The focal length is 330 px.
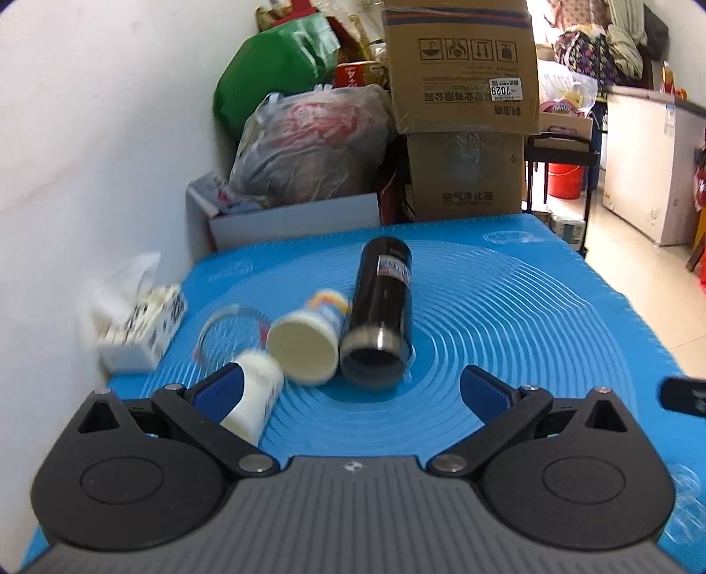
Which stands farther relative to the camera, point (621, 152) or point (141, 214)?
point (621, 152)

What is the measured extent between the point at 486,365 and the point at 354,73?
0.935 m

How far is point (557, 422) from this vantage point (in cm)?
7.8

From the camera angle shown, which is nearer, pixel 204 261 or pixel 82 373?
pixel 82 373

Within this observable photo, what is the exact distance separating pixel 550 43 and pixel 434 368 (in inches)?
104.30

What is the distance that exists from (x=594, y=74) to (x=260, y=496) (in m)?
2.439

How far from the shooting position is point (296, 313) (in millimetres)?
289

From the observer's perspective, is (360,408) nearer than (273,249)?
Yes

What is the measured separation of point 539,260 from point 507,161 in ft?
0.860

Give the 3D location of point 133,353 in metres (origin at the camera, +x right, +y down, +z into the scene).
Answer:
(-0.268, 0.078, 0.328)

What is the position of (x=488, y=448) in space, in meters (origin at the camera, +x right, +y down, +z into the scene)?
(0.029, 0.035, 0.062)

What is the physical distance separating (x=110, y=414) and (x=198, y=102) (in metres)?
0.787

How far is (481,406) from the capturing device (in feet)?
0.374

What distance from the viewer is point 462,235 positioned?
1.775 ft

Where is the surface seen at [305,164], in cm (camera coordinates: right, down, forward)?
(-9.9, -24.4, 61.7)

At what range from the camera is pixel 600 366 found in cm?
25.2

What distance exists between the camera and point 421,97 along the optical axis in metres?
0.469

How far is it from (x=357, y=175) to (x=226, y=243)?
0.308 meters

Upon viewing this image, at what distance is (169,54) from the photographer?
0.482 metres

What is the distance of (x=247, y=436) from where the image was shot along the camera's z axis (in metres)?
0.214

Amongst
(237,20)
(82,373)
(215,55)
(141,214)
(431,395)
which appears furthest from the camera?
(237,20)

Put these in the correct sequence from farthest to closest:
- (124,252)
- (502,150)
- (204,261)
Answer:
(204,261)
(502,150)
(124,252)

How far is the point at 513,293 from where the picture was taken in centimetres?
37.8
